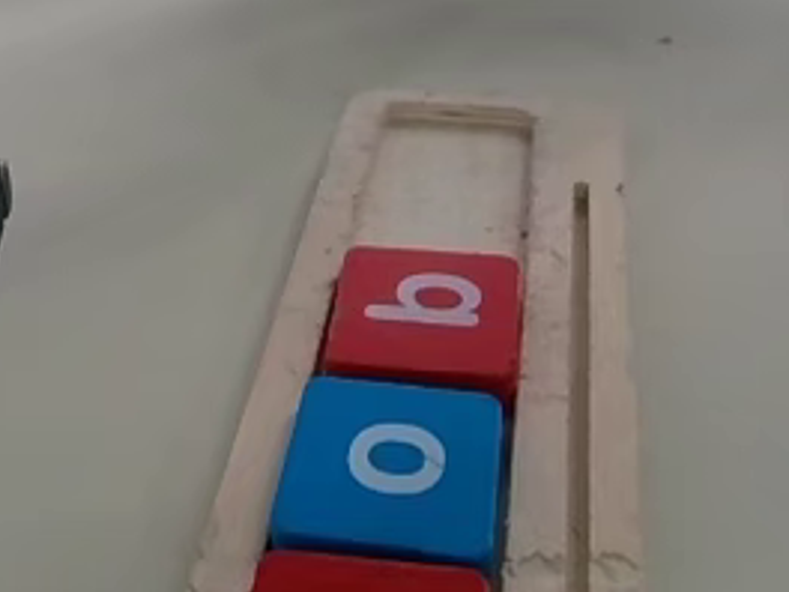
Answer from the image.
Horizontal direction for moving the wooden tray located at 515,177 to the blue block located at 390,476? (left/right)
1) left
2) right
1) left

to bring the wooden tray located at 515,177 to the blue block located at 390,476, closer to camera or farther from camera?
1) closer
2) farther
1) closer

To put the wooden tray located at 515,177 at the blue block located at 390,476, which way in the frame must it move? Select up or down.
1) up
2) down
2) down

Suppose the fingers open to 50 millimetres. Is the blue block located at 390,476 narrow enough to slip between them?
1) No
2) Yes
2) Yes

